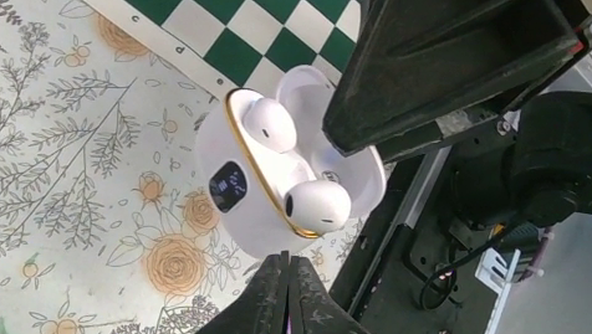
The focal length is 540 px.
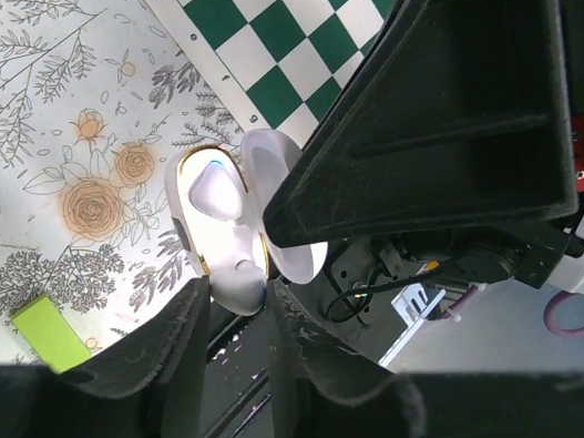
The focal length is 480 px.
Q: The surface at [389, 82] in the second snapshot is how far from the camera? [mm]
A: 129
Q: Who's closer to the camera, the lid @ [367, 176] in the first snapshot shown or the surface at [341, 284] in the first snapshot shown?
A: lid @ [367, 176] in the first snapshot shown
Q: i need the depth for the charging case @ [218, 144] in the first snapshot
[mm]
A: 165
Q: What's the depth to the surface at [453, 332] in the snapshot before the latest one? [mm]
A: 446
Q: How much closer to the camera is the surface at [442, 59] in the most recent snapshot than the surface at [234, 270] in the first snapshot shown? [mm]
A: 247
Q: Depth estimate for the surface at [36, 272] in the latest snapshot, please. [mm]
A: 289
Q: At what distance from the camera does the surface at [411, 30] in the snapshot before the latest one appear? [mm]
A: 175
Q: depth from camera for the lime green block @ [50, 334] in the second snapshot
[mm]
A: 283
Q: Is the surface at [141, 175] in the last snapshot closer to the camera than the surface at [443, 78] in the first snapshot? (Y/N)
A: N
